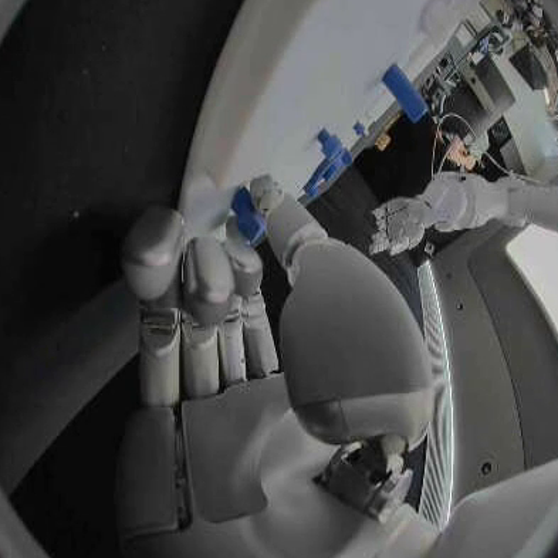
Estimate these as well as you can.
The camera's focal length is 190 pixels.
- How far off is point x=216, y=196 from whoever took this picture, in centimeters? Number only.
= 9.7
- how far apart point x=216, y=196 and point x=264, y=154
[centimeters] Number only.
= 3.4
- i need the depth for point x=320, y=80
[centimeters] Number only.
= 5.8
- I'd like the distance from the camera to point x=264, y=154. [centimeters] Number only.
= 8.1
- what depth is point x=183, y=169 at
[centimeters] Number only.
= 7.4
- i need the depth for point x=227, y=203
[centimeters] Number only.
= 11.5
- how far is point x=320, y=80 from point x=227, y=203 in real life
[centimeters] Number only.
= 7.9
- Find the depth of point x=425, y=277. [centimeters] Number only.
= 240.0
